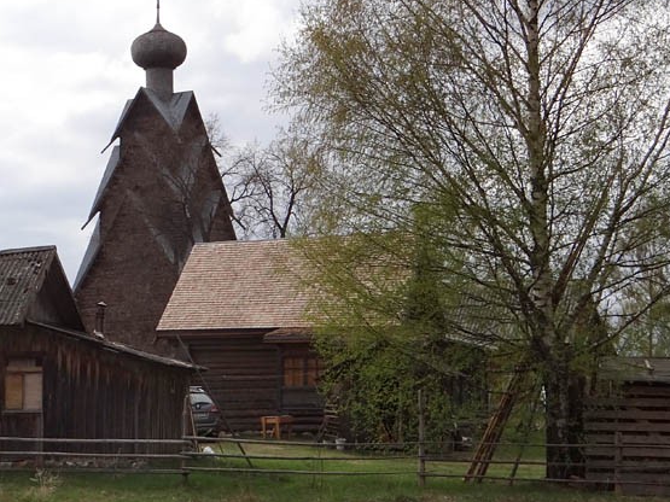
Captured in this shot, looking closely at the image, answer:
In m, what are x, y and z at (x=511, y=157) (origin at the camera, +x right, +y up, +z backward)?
(3.24, 1.74, -21.89)

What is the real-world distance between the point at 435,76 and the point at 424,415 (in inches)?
266

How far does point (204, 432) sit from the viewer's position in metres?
34.8

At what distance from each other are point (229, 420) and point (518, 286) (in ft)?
53.3

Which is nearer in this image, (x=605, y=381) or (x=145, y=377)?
(x=605, y=381)

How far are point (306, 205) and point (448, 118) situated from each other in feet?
11.0

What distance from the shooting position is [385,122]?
22012mm

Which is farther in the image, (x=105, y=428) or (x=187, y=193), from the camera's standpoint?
(x=187, y=193)

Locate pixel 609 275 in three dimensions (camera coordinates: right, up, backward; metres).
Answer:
(5.06, -0.45, -22.23)

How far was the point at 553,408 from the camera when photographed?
23.5 metres

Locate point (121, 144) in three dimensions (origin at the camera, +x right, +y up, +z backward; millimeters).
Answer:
(-9764, 4879, -52757)

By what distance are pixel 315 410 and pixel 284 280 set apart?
4322 mm

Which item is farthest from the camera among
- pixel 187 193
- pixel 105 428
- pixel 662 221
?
pixel 187 193

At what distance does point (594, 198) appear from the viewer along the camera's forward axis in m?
21.6

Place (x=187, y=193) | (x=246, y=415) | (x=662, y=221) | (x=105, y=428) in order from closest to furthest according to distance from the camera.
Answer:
1. (x=662, y=221)
2. (x=105, y=428)
3. (x=246, y=415)
4. (x=187, y=193)

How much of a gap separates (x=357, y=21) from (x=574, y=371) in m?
7.83

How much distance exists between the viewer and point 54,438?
78.0ft

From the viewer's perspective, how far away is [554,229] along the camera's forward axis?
72.0 feet

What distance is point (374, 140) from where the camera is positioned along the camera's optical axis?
72.6ft

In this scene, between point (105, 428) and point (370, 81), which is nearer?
point (370, 81)

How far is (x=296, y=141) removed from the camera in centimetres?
2316

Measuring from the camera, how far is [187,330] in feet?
120

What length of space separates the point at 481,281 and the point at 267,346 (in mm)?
15242
